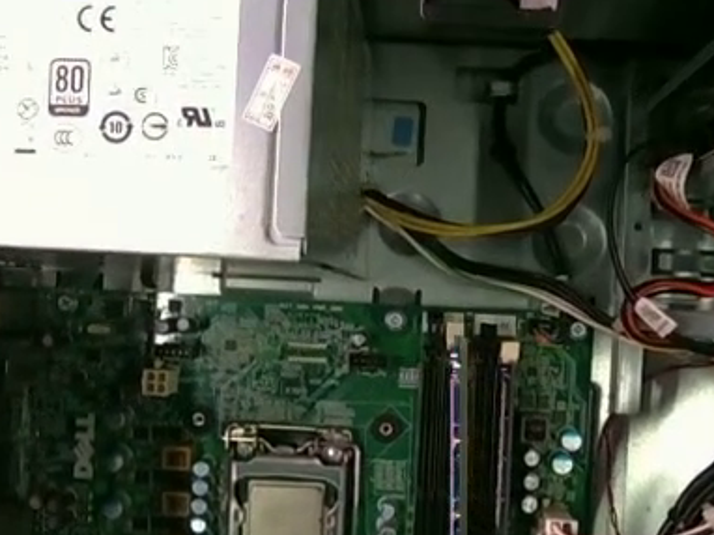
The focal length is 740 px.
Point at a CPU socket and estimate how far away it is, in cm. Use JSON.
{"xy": [294, 502], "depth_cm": 28.9}
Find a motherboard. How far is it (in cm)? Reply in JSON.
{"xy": [215, 466], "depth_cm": 29.4}
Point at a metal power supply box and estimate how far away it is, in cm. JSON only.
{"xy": [66, 62], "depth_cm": 15.4}
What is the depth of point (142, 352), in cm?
29.7
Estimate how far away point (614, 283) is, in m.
0.302
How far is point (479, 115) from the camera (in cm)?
30.5
